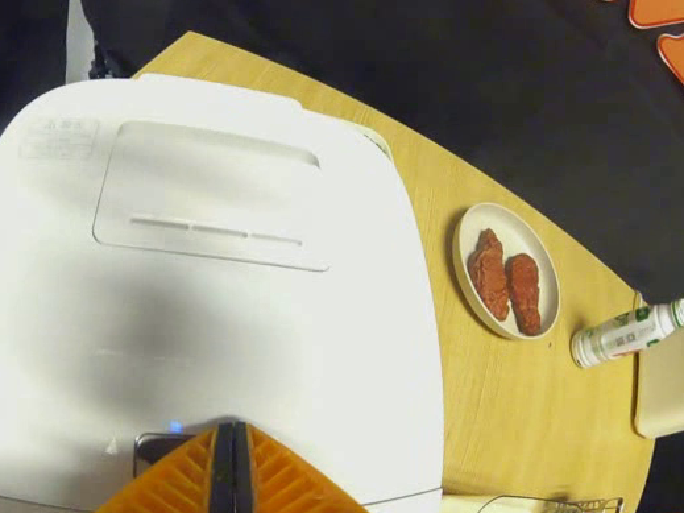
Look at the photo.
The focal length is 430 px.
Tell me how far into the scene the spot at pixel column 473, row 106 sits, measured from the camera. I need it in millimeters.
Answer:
Approximately 604 mm
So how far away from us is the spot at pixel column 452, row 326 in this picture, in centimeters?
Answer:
Approximately 48.5 cm
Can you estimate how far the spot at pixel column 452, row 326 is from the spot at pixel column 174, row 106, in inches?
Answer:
Approximately 15.9 in
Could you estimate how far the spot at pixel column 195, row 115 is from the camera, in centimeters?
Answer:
Approximately 20.9 cm
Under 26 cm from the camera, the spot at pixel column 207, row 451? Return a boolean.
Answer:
True
